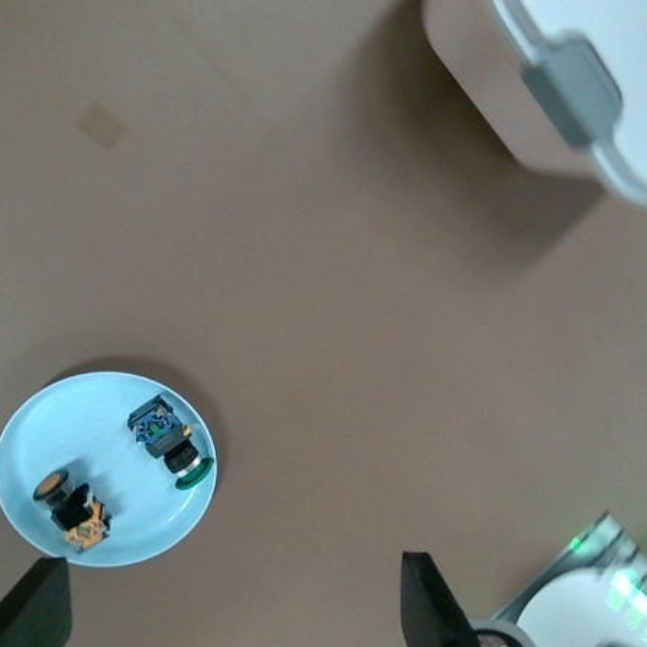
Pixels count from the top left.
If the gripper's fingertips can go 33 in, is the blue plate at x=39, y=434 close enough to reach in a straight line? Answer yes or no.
yes
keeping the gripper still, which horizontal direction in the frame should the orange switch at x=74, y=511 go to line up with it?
right
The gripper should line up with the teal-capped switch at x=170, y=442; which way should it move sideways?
left
